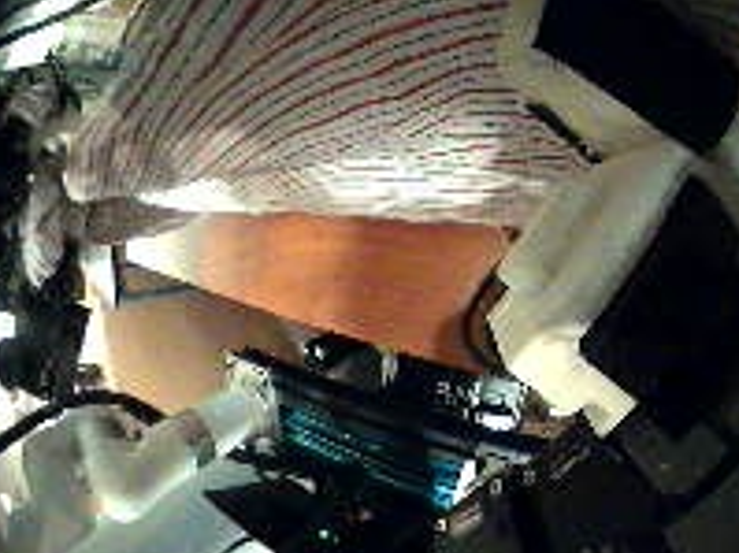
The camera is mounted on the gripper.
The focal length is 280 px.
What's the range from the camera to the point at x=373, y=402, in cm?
37.1 cm
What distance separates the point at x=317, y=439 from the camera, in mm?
418 mm
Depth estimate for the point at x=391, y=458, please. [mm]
350 mm
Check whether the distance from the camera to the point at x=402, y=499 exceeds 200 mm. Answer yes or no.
Yes
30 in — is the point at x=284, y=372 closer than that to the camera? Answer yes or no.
Yes
